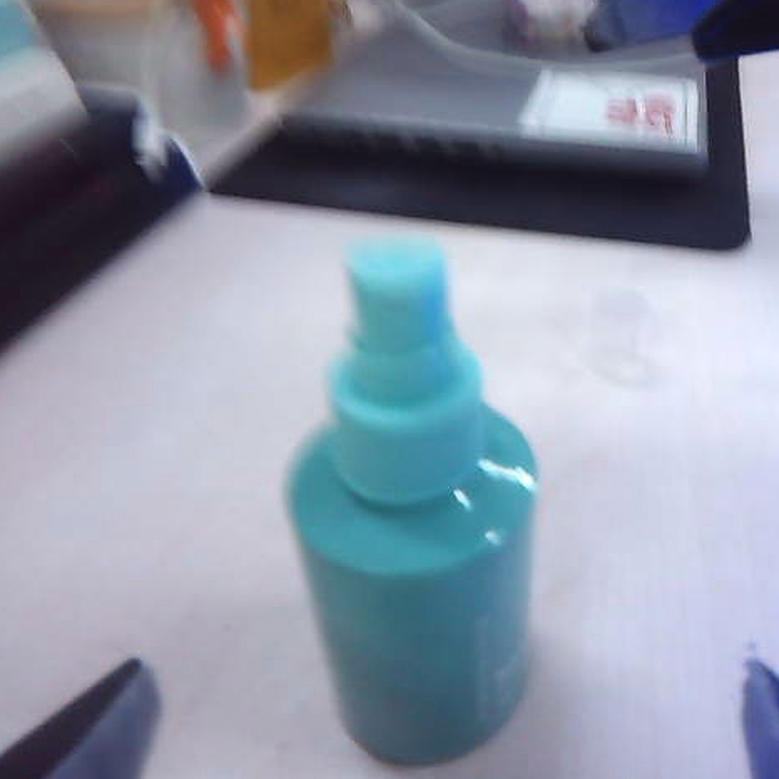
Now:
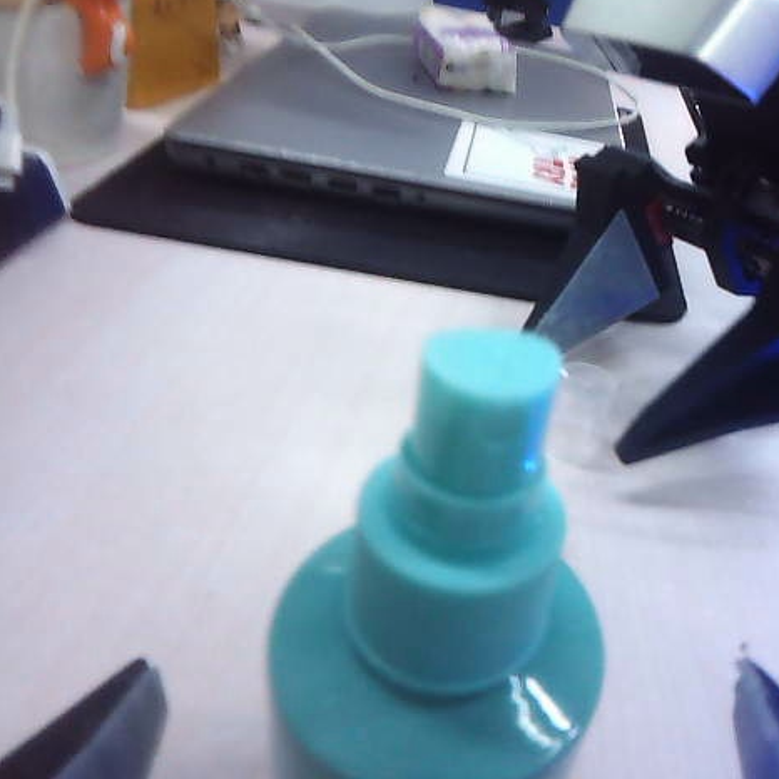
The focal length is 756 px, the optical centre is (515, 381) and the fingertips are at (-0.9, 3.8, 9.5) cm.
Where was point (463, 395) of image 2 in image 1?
[369, 282]
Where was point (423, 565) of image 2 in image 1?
[364, 409]
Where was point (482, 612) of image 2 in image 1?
[412, 440]
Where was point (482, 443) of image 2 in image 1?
[383, 314]
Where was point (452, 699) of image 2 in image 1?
[407, 509]
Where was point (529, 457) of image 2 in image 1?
[429, 327]
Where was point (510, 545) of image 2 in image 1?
[427, 392]
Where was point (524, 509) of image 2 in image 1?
[431, 362]
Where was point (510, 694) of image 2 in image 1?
[453, 508]
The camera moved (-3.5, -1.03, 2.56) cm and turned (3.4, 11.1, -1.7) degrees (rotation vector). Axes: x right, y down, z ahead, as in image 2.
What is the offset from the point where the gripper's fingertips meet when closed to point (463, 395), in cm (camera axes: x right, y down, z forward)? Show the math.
In image 1: (369, 282)
Lens distortion: small
Corrected for the turn = (369, 282) rotated by (-3.4, -11.1, 1.7) degrees = (213, 316)
Disparity in x = 213 - 463 = -250 px
Pixels from centre = 213 - 515 = -302 px
Depth = (focal length * move right - pixels from centre * move ahead) / disparity = (756 * (-3.5) - (-302) * 2.56) / (-250) = (-2646 - (-773.12)) / (-250) = -1872.88 / (-250) = 7.5 cm
Right of the camera = (x - centre x) * depth / focal length = (463 - 515) * 7.5 / 756 = -0.5 cm
Down from the camera = (y - centre y) * depth / focal length = (395 - 381) * 7.5 / 756 = 0.1 cm
From the fingertips = (right, down, depth) - fingertips = (-0.5, 0.1, 7.5) - (-0.9, 3.8, 9.5) = (0.4, -3.7, -2.0) cm
Is that point where the fingertips would close? no
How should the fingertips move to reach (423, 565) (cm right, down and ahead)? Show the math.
In image 1: (364, 409)
Lens distortion: small
Corrected for the turn = (364, 409) rotated by (-3.4, -11.1, 1.7) degrees = (201, 450)
Disparity in x = 201 - 423 = -222 px
Pixels from centre = 201 - 515 = -314 px
Depth = (focal length * move right - pixels from centre * move ahead) / disparity = (756 * (-3.5) - (-314) * 2.56) / (-222) = (-2646 - (-803.84)) / (-222) = -1842.16 / (-222) = 8.3 cm
Right of the camera = (x - centre x) * depth / focal length = (423 - 515) * 8.3 / 756 = -1.0 cm
Down from the camera = (y - centre y) * depth / focal length = (565 - 381) * 8.3 / 756 = 2.0 cm
From the fingertips = (right, down, depth) - fingertips = (-1.0, 2.0, 8.3) - (-0.9, 3.8, 9.5) = (-0.1, -1.8, -1.2) cm
Is that point where the fingertips would close? no
